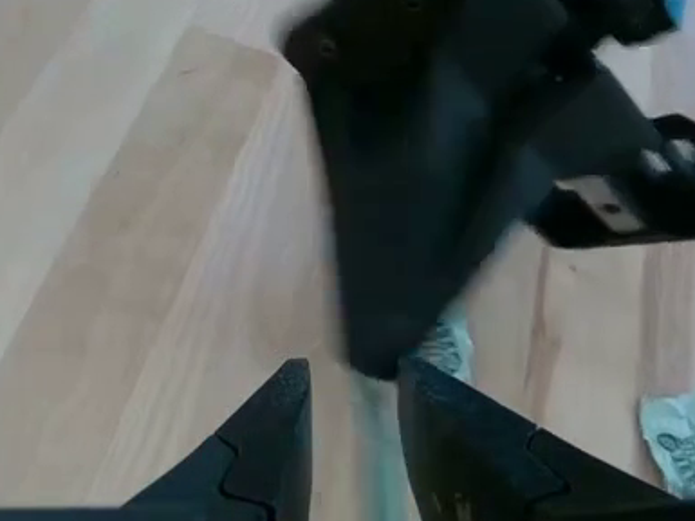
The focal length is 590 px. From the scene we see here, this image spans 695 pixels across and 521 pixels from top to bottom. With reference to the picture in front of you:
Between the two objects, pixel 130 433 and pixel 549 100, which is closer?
pixel 549 100

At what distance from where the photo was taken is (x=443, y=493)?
0.084m

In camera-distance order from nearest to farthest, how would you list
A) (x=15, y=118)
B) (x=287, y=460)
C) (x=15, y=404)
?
(x=287, y=460)
(x=15, y=404)
(x=15, y=118)

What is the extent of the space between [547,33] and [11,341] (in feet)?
0.613

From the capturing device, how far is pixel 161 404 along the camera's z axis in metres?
0.196

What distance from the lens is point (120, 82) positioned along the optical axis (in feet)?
0.816

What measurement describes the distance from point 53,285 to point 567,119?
0.176 meters

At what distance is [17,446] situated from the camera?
17.9 centimetres

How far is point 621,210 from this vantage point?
7.11 inches

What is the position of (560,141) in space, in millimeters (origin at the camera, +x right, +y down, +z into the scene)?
(45, -25, 128)

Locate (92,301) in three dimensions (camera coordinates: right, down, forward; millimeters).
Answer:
(-93, 15, 205)

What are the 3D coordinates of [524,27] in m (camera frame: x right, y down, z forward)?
(0.034, -0.045, 0.117)

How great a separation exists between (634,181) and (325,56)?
97 millimetres

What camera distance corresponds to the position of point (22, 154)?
8.79 inches

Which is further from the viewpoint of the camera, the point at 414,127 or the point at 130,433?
the point at 130,433

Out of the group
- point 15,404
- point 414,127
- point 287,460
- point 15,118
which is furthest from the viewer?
point 15,118

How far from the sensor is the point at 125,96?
0.808ft

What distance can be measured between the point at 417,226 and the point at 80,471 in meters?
0.141

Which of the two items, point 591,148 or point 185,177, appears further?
point 185,177

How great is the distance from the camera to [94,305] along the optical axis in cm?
20.5

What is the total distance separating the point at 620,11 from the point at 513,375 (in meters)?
0.139

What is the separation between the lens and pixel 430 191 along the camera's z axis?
11.5 cm

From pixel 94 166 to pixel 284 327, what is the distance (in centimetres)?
10.1
